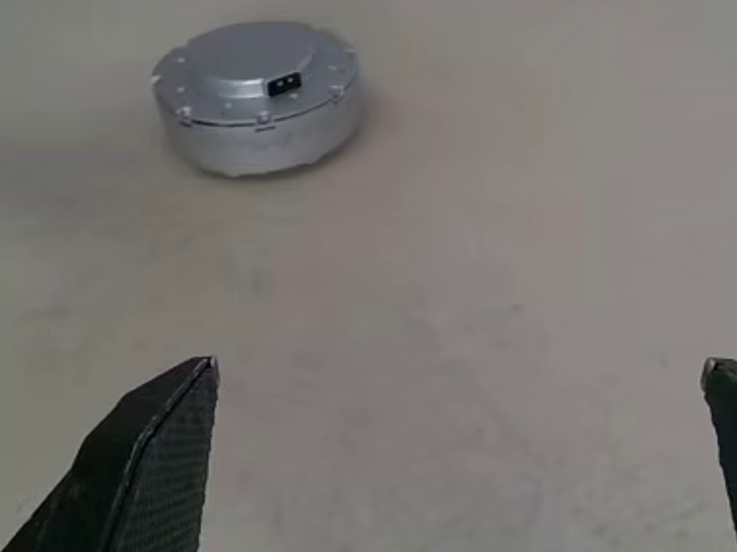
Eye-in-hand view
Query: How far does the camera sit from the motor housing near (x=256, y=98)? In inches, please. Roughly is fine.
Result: 13 inches
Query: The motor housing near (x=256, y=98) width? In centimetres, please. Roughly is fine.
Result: 9 centimetres
